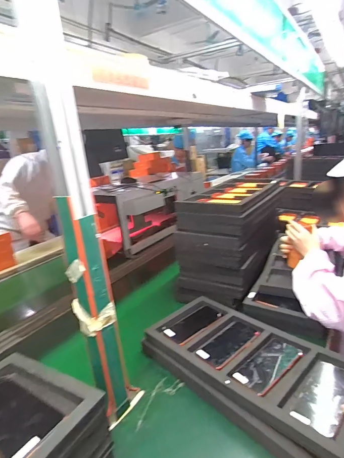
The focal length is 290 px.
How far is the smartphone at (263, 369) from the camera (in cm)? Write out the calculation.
Opposite edges: (245, 386), (289, 342)
Actual span across the view ≈ 13.3 cm
Span in pixels = √((289 − 245)² + (386 − 342)²) = 62 px
Depth = focal length × actual span / span in pixels = 290 × 13.3 / 62 = 62.2 cm
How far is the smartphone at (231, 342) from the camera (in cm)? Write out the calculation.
Opposite edges: (205, 361), (247, 324)
Actual span across the view ≈ 13.7 cm
Span in pixels = √((247 − 205)² + (361 − 324)²) = 56 px
Depth = focal length × actual span / span in pixels = 290 × 13.7 / 56 = 70.9 cm
